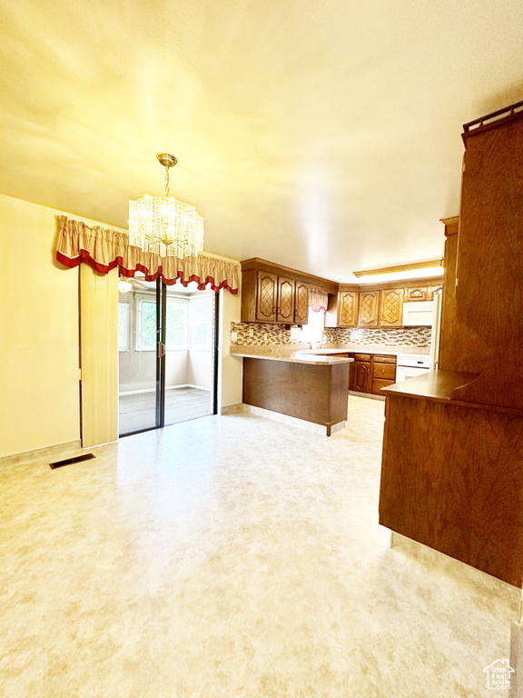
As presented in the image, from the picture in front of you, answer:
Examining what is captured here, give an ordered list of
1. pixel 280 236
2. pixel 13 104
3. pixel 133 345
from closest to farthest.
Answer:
pixel 13 104 → pixel 280 236 → pixel 133 345

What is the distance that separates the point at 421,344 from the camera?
17.3 ft

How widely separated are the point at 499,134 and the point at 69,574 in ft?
9.68

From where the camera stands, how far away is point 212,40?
101 centimetres

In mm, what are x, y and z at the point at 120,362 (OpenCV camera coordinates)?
(-1913, 178, 3672)

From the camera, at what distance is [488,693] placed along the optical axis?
932mm

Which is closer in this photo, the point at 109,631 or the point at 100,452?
the point at 109,631

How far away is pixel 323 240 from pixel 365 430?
98.1 inches

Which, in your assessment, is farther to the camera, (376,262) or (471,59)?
(376,262)

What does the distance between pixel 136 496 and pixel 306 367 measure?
2.36 meters

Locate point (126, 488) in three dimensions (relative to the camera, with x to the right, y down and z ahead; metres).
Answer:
(-1.07, 1.11, 2.15)

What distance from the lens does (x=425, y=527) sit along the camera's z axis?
1.47 meters

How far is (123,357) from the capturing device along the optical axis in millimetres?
3766

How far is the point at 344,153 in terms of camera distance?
1.63m

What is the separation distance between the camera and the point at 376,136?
148cm

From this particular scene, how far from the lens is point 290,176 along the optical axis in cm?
189

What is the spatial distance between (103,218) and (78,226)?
0.81ft

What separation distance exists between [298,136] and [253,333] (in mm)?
3192

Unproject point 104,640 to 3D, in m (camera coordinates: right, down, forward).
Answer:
(-0.62, 1.16, 1.08)

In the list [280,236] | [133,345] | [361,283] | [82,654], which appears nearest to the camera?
[82,654]

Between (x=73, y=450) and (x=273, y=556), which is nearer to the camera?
(x=273, y=556)

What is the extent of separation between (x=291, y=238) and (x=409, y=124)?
5.95ft

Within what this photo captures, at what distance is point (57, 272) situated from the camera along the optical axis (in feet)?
8.54
